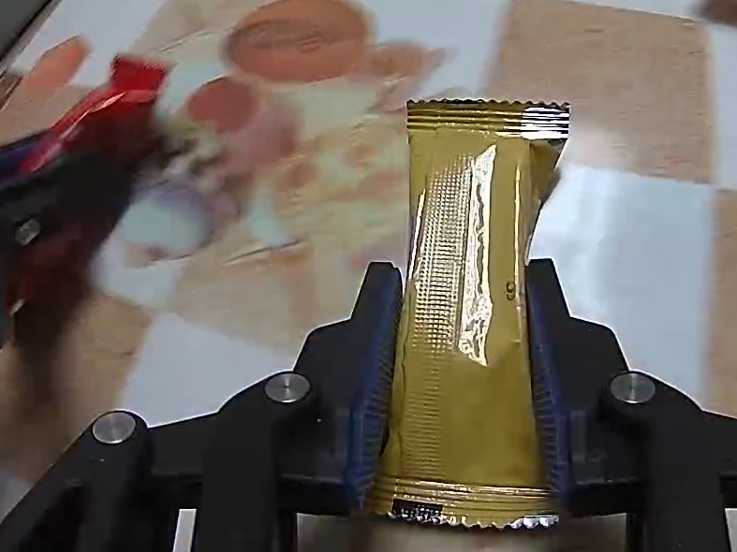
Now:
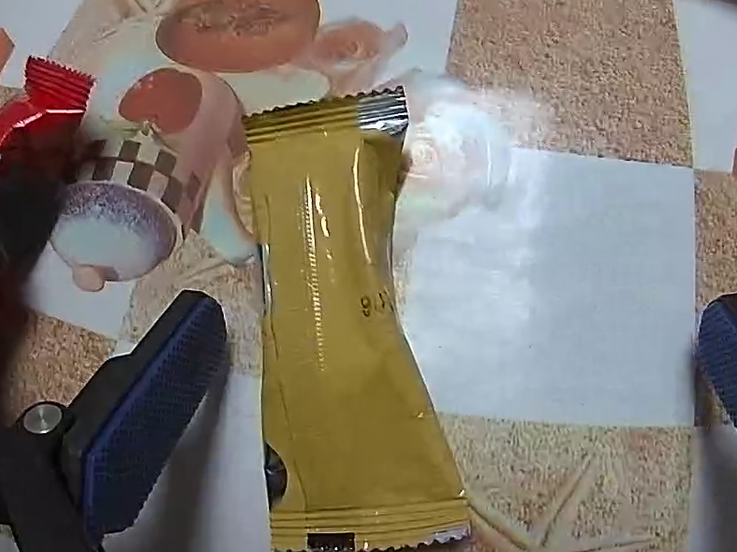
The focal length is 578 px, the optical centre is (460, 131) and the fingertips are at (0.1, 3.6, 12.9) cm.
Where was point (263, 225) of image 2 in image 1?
[302, 217]
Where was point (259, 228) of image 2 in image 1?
[298, 220]
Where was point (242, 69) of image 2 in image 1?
[296, 81]
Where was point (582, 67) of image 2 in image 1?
[611, 89]
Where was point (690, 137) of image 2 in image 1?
[714, 156]
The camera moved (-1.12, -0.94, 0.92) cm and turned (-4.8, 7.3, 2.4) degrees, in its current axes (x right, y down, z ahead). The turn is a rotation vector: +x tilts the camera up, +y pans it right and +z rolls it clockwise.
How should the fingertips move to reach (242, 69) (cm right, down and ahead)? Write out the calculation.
Same point in image 1: (296, 81)
Lens distortion: too large to triangulate
Estimated depth ≈ 14.9 cm
Right of the camera ≈ -6.0 cm
Down from the camera ≈ -1.7 cm
From the fingertips = (right, down, depth) − fingertips = (-6.0, -1.7, 14.9) − (0.1, 3.6, 12.9) = (-6.1, -5.3, 2.0) cm
Would closing now pinch that exact spot? no
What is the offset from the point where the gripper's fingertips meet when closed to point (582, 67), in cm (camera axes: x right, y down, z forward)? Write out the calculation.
Same point in image 1: (611, 89)
Lens distortion: small
With the camera's turn undone = (611, 89) rotated by (4.8, -7.3, -2.4) degrees = (533, 37)
Disparity in x = 533 − 582 = -49 px
Pixels from centre = 533 − 460 = 73 px
Depth = (focal length × move right − pixels from centre × move ahead) ÷ disparity = (578 × (-1.12) − 73 × 0.92) ÷ (-49) = (-647.36 − 67.16) ÷ (-49) = -714.52 ÷ (-49) = 14.6 cm
Right of the camera = (x − centre x) × depth ÷ focal length = (582 − 460) × 14.6 ÷ 578 = 3.1 cm
Down from the camera = (y − centre y) × depth ÷ focal length = (67 − 131) × 14.6 ÷ 578 = -1.6 cm
From the fingertips = (right, down, depth) − fingertips = (3.1, -1.6, 14.6) − (0.1, 3.6, 12.9) = (3.0, -5.2, 1.7) cm
Would closing now pinch that exact spot? no
